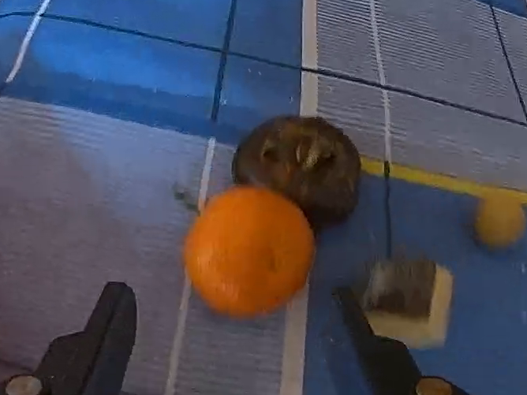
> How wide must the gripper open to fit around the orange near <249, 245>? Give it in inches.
about 1.6 inches
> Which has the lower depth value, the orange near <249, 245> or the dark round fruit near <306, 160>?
the orange
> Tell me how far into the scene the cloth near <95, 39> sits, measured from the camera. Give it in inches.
about 8.6 inches
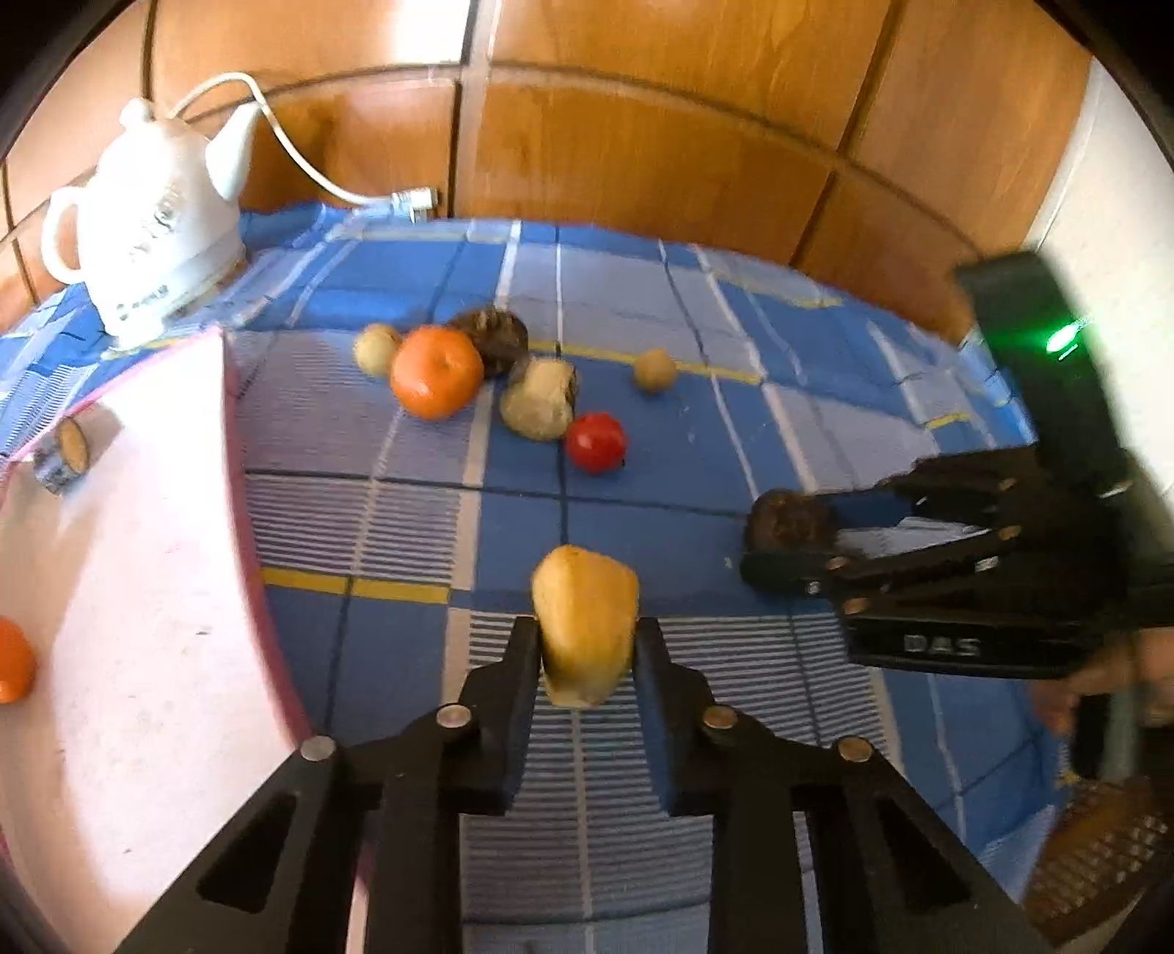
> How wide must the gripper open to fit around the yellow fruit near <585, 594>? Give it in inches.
about 0.9 inches
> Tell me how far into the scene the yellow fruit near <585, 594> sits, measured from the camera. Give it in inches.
about 4.4 inches
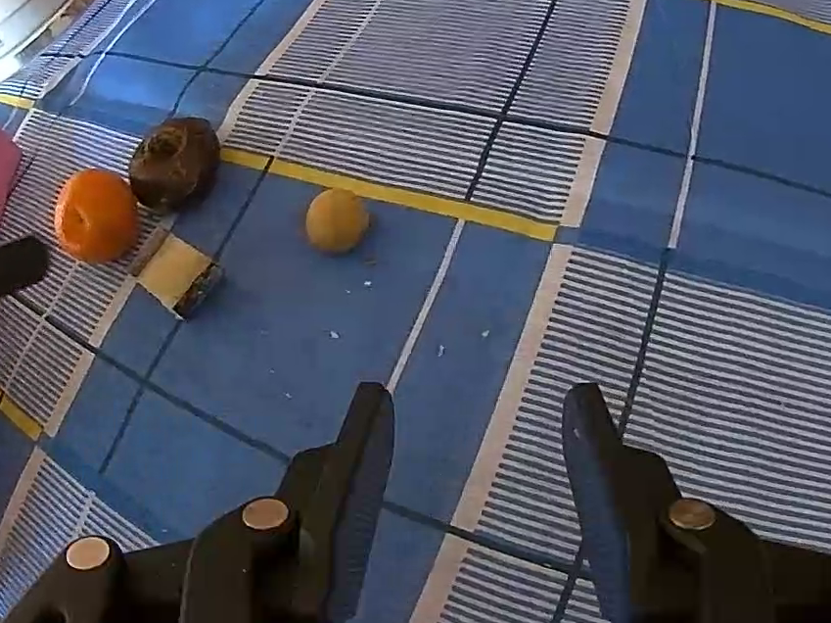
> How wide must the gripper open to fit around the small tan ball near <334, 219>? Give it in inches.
about 0.9 inches
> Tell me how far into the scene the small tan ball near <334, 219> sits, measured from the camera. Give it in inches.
about 8.6 inches
